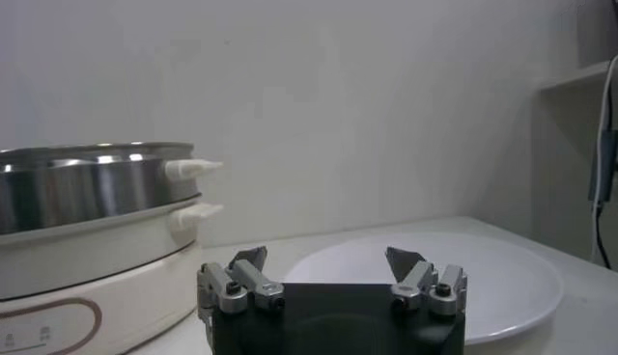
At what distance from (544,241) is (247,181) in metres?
0.733

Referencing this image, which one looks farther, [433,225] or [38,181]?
[433,225]

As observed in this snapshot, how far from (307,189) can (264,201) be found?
10.5cm

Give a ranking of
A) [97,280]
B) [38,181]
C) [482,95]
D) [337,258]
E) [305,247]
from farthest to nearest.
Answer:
1. [482,95]
2. [305,247]
3. [337,258]
4. [97,280]
5. [38,181]

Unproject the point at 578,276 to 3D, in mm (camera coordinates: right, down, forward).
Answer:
(326, 119, 384)

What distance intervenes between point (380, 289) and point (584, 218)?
872 millimetres

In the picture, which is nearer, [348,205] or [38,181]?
[38,181]

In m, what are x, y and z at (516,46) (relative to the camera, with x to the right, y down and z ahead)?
(0.469, -0.304, 0.721)

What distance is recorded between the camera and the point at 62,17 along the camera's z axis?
2.298 feet

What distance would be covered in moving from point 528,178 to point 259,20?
0.732m

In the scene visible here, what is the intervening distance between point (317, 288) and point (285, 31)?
67.5 centimetres

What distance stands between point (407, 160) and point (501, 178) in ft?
0.761

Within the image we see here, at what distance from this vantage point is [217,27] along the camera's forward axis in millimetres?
708

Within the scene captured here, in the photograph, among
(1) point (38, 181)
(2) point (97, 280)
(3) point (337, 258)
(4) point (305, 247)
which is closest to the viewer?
(1) point (38, 181)

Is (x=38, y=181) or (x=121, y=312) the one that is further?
(x=121, y=312)

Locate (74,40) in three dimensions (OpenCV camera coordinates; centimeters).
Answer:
(-53.4, -31.2, 70.4)

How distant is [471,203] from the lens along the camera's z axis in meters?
0.754

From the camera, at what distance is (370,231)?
72.1 cm

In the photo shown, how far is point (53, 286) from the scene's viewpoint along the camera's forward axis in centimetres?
30.2

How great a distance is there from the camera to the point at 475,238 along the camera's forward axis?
50.0cm

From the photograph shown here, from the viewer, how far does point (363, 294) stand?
15.5 centimetres

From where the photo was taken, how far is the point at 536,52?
2.374ft

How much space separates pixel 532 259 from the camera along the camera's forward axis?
37.7cm
